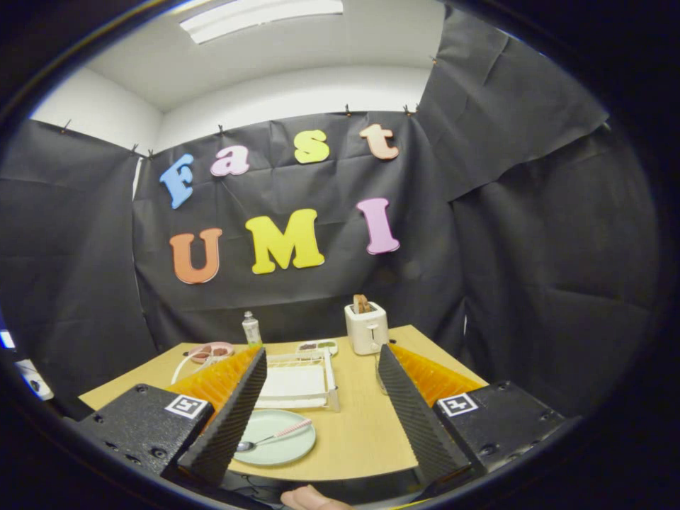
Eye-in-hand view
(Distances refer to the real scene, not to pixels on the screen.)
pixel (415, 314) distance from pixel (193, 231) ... 120 cm
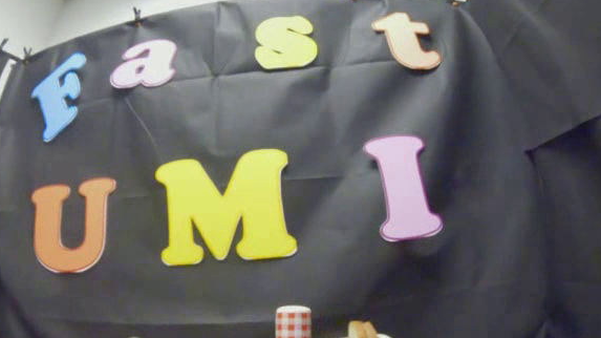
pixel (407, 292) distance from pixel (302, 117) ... 56 cm
